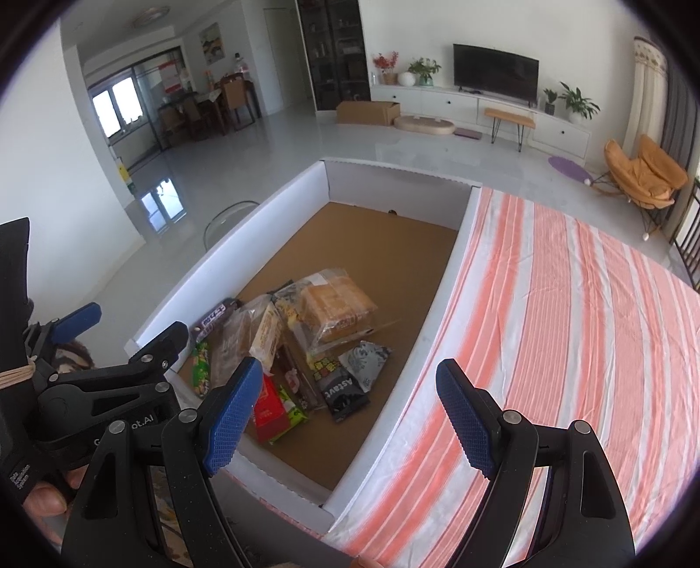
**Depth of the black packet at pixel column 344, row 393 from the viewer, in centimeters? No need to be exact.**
27 cm.

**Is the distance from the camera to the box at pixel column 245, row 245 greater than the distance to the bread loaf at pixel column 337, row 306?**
Yes.

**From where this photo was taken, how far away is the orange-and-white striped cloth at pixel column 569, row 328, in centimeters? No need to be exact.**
29 cm.

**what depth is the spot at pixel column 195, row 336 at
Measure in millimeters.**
307 mm.

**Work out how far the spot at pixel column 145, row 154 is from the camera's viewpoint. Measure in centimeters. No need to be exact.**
337 cm.

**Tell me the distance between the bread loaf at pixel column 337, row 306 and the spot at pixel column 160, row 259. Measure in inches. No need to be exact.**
69 in.

